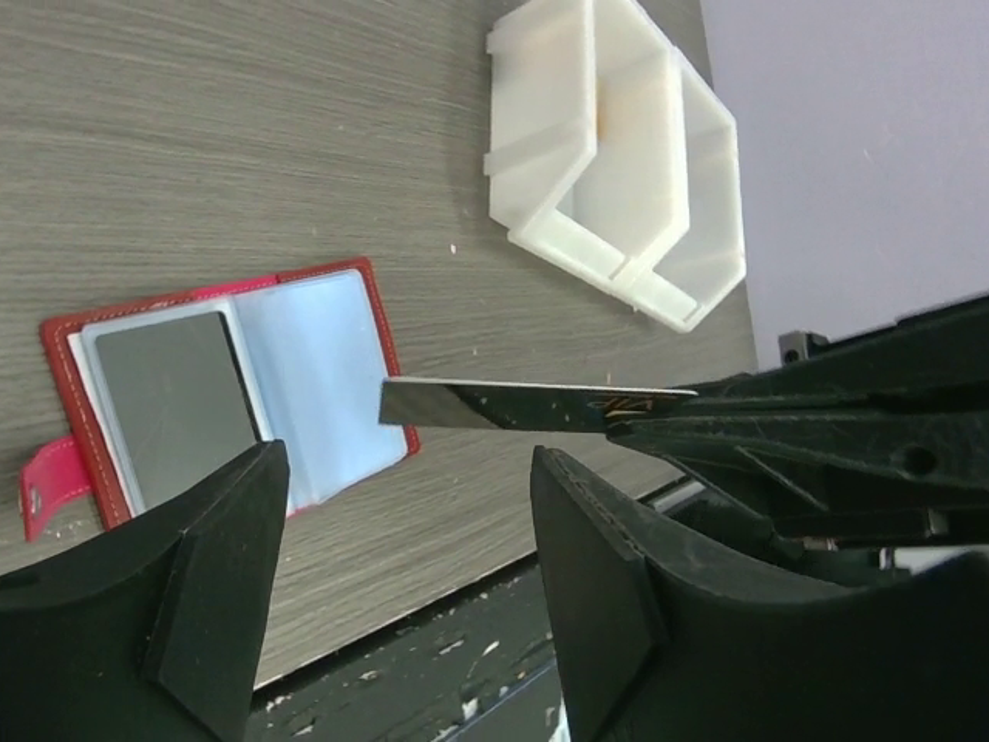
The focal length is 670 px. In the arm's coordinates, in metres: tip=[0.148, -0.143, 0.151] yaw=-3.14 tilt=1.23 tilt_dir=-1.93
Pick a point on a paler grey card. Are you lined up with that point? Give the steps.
Paler grey card: pixel (175, 387)
Spot straight below the gripper: (145, 477)
Error right in the image ≈ 0.008 m
Error up in the image ≈ 0.034 m
Image right, in the arm's axes = (cos(yaw), sin(yaw)) = (cos(-3.14), sin(-3.14)) = (-1.000, -0.002)
Image up, in the arm's axes = (-sin(yaw), cos(yaw)) = (0.002, -1.000)
Move = error right × image right + error up × image up = 0.008 × (-1.000, -0.002) + 0.034 × (0.002, -1.000) = (-0.008, -0.034) m
New position = tip + move = (0.148, -0.143) + (-0.008, -0.034) = (0.140, -0.177) m
Distance to move = √((-0.008)² + (-0.034)²) = 0.035 m
Lined up (within 0.02 m)? 0.035 ≥ 0.02, so no
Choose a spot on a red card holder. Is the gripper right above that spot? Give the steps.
Red card holder: pixel (70, 472)
Spot straight below the gripper: (145, 477)
Error right in the image ≈ -0.025 m
Error up in the image ≈ 0.000 m
Image right, in the arm's axes = (cos(yaw), sin(yaw)) = (cos(-3.14), sin(-3.14)) = (-1.000, -0.002)
Image up, in the arm's axes = (-sin(yaw), cos(yaw)) = (0.002, -1.000)
Move = error right × image right + error up × image up = -0.025 × (-1.000, -0.002) + 0.000 × (0.002, -1.000) = (0.025, 0.000) m
New position = tip + move = (0.148, -0.143) + (0.025, 0.000) = (0.173, -0.143) m
Distance to move = √(0.025² + 0.000²) = 0.025 m
Lined up (within 0.02 m)? 0.025 ≥ 0.02, so no
